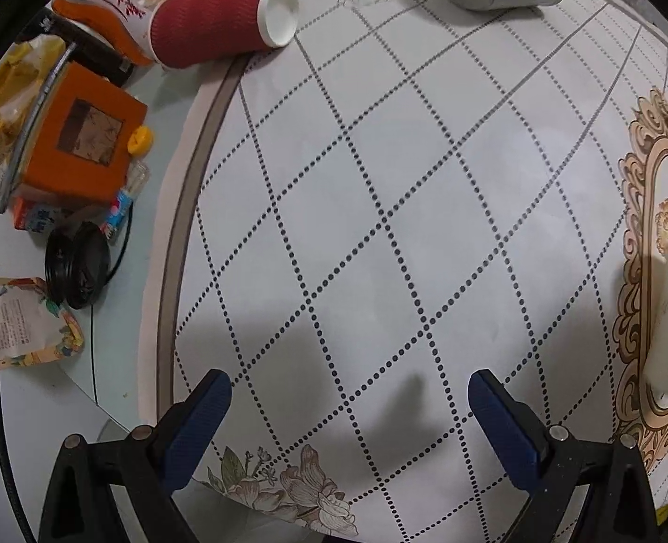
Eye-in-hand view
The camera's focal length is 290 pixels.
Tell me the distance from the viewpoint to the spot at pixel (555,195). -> 13.5 cm
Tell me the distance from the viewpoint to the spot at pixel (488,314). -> 14.2 cm
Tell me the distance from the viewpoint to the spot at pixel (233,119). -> 19.1 cm
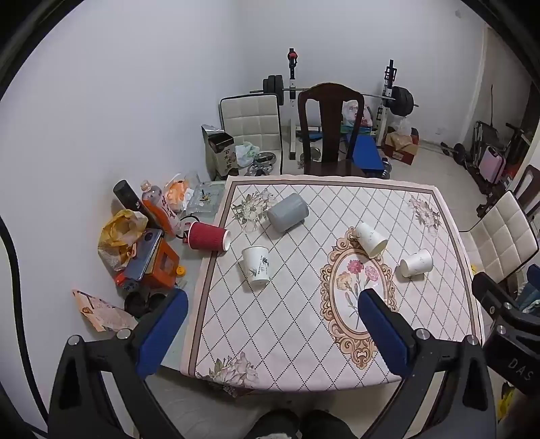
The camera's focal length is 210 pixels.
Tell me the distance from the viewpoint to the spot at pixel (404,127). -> 168.7 cm
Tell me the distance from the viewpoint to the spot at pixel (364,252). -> 57.2 cm
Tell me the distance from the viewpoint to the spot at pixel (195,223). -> 59.5 cm
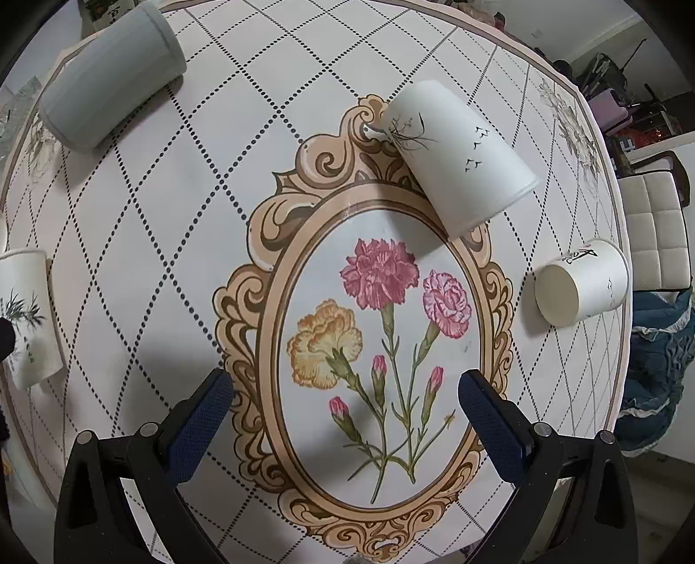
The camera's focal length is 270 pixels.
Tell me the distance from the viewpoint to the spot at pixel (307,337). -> 15.5 cm
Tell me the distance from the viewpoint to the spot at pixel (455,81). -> 19.3 cm
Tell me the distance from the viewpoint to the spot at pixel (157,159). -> 13.8 cm
